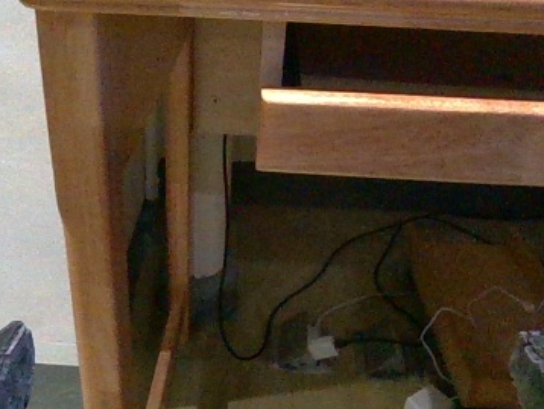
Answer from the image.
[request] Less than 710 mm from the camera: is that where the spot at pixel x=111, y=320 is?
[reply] Yep
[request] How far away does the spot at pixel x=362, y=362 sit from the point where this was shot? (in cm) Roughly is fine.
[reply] 108 cm
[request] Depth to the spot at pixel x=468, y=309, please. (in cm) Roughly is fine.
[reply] 105 cm
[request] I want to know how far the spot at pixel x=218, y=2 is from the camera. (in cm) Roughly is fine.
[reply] 32 cm
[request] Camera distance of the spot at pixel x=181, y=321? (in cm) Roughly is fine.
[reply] 107 cm
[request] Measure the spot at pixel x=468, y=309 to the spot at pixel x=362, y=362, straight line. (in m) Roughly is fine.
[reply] 0.20 m
